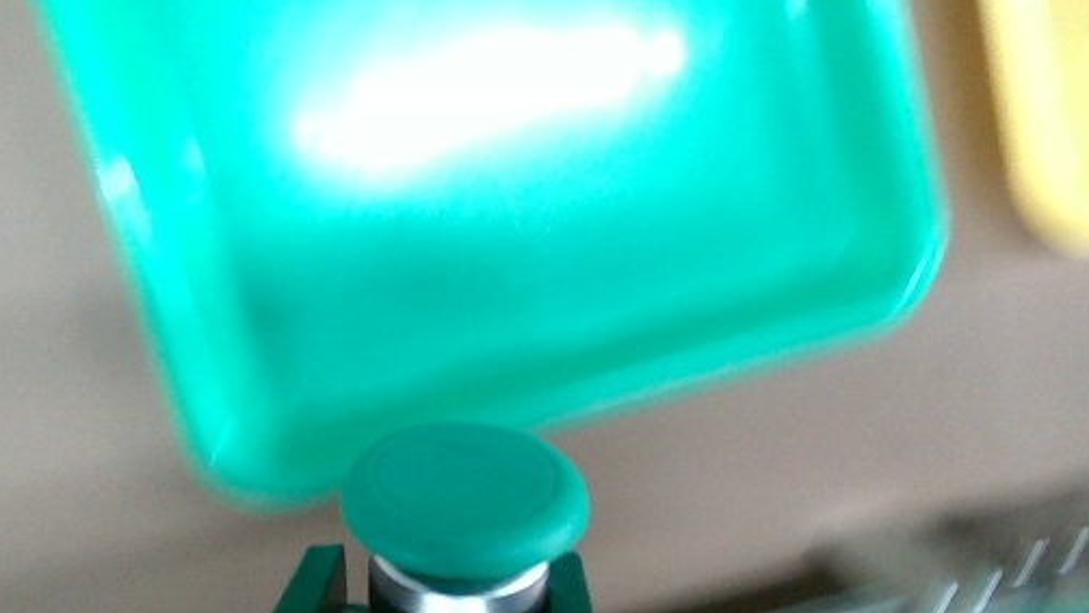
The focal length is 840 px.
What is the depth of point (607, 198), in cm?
28.5
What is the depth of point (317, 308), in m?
0.283
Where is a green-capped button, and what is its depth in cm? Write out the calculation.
Pixel: (457, 503)
Edges: (343, 503), (587, 503)
Size in the image = 587 - 343 = 244 px
True size ≈ 3.9 cm
Depth = focal length * true size / size in the image = 840 * 3.9 / 244 = 13.4 cm
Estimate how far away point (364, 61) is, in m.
0.273
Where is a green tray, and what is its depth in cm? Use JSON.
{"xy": [494, 92], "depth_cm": 27.8}
